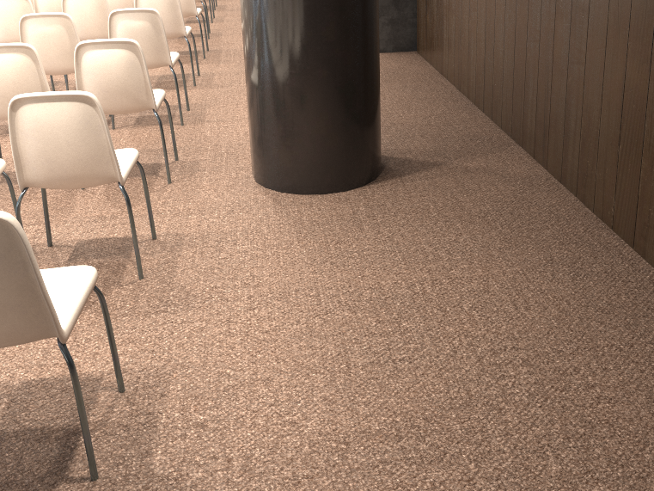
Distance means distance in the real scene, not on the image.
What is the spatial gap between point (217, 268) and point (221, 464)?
1.27 m

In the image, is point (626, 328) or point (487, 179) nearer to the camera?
point (626, 328)

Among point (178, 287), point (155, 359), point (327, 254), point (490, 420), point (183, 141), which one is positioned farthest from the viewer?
point (183, 141)

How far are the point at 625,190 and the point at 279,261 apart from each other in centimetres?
167

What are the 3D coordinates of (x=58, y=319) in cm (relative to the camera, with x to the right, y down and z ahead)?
(-74, 20, 217)

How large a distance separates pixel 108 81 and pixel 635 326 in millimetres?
2976

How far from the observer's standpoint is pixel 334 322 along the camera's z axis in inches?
121

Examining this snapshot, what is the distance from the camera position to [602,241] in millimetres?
3627

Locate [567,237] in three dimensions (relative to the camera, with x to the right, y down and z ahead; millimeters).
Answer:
(1173, -37, 3674)

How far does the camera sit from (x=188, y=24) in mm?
9861

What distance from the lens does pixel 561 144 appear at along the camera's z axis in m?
4.22

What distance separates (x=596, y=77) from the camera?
367 centimetres

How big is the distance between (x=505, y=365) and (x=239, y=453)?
0.99 m

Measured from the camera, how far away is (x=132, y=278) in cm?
349

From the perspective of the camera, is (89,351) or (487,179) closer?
(89,351)

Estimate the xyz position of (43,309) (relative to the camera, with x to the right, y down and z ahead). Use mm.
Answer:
(-776, 171, 2138)

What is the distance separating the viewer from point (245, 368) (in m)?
2.84

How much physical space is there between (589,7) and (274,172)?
1.93m

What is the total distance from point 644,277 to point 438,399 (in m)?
1.26

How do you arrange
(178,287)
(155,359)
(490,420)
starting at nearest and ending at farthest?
(490,420) < (155,359) < (178,287)

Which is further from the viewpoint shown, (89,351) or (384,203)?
(384,203)

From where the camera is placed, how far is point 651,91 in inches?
125

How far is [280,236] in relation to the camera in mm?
3815
